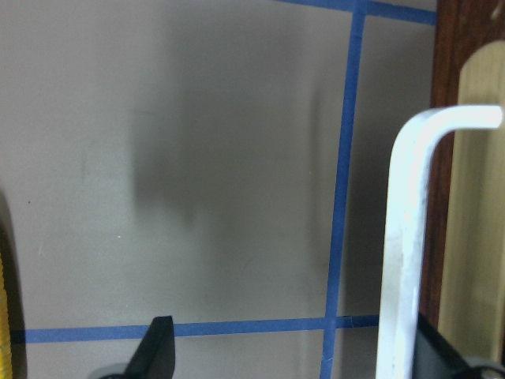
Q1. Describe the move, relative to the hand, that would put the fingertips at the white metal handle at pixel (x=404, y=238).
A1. 40 mm right / 45 mm up / 29 mm back

